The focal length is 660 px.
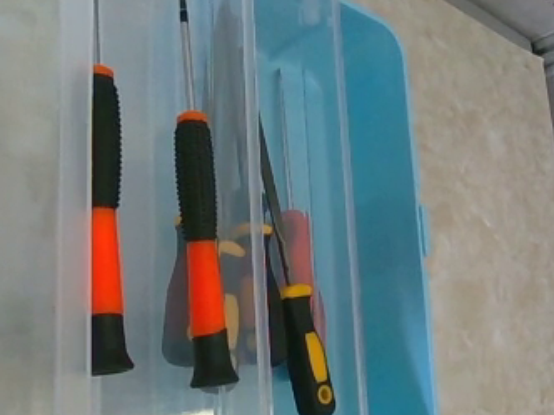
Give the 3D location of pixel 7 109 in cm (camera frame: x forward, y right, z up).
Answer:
(31.6, -12.3, 4.5)

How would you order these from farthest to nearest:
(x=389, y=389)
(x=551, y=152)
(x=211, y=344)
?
(x=551, y=152) > (x=389, y=389) > (x=211, y=344)

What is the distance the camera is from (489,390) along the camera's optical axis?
1.752 ft

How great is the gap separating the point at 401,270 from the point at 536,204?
345mm

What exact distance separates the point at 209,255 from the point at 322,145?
0.24 meters

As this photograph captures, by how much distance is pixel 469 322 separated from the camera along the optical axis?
0.54 metres

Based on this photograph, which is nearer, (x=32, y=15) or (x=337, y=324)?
(x=32, y=15)

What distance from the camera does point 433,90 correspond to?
579 millimetres

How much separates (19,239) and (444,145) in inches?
15.02

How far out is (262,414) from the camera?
0.697 ft

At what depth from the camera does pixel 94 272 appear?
19.4 centimetres

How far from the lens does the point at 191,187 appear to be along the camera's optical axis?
227 mm

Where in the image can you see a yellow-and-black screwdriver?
(307, 357)

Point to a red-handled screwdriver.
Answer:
[296,249]

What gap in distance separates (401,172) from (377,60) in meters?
0.08

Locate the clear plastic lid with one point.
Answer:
(24, 107)

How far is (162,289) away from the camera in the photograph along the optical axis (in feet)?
0.84

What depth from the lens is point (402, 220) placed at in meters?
0.40

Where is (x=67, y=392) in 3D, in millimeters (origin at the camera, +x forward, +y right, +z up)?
(182, -57, -51)

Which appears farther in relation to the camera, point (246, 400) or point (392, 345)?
point (392, 345)
